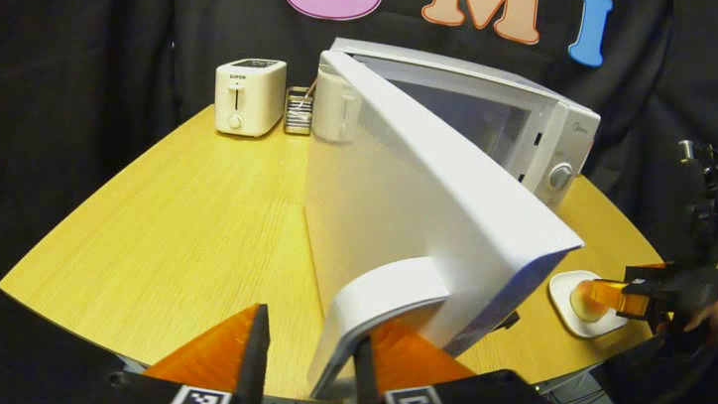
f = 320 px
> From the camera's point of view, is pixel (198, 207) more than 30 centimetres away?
Yes
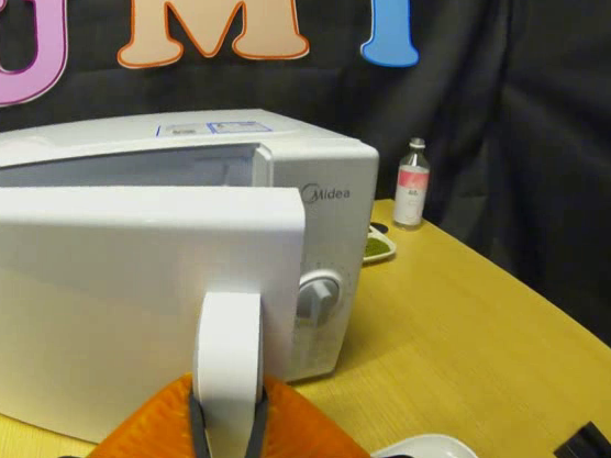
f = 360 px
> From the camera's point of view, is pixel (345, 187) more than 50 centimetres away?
No
